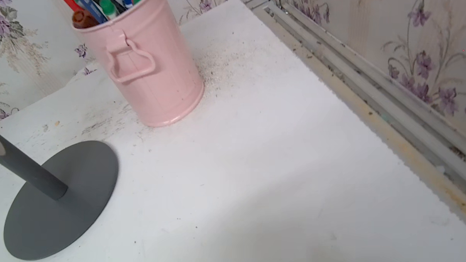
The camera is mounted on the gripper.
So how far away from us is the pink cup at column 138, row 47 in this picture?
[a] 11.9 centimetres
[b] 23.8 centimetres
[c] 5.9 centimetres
b
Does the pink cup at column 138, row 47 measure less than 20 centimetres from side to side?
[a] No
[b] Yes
b
